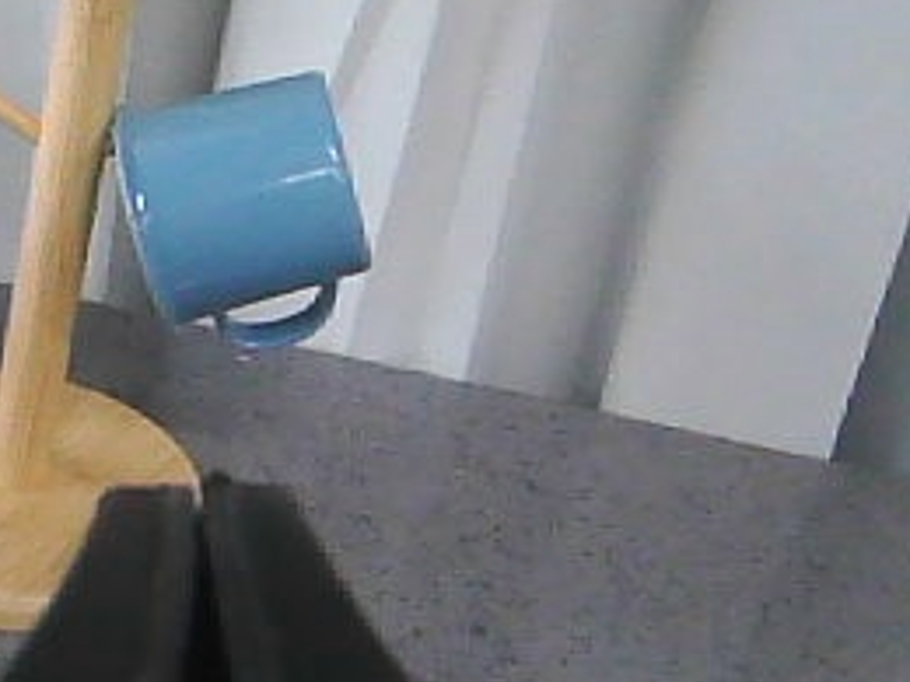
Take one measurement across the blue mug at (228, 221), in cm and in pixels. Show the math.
True size ≈ 6.7 cm
Edges: (137, 244), (355, 190)
Size in pixels = √((355 - 137)² + (244 - 190)²) = 225 px
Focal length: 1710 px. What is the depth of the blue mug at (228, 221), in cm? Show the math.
Depth = focal length × true size / size in pixels = 1710 × 6.7 / 225 = 50.9 cm
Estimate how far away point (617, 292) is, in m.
0.694
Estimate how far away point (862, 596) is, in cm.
61.8
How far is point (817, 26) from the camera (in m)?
0.619
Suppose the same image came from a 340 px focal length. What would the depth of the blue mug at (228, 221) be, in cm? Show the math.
Depth = focal length × true size / size in pixels = 340 × 6.7 / 225 = 10.1 cm
